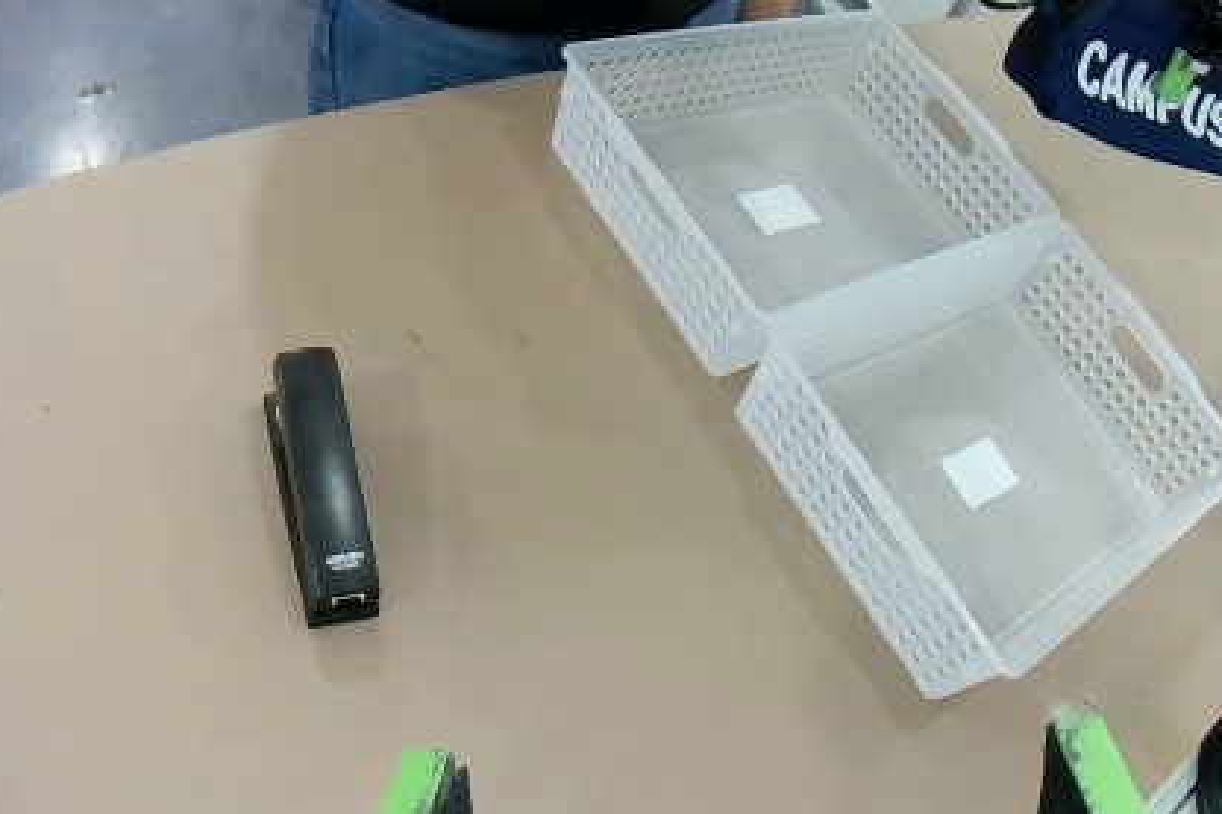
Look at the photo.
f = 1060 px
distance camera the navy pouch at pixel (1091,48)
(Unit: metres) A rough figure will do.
That's 0.55 metres.
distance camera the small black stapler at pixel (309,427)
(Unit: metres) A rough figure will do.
That's 0.43 metres.
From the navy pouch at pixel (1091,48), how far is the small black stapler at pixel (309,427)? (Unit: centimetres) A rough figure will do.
Looks like 46 centimetres.
